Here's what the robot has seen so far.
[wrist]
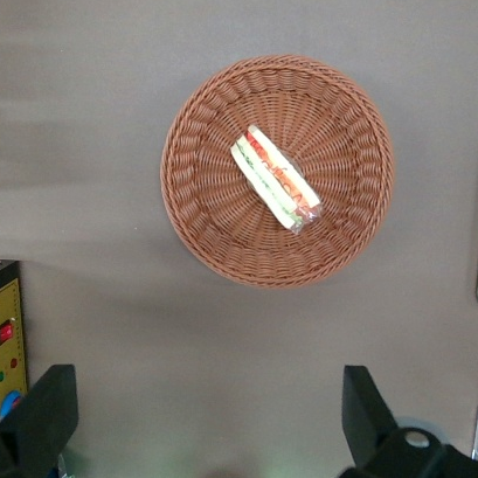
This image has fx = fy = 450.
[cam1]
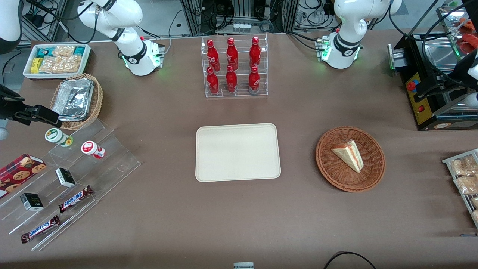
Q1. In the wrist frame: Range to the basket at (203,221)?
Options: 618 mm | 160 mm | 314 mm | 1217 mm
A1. 618 mm

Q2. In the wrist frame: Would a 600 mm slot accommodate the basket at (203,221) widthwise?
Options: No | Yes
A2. Yes

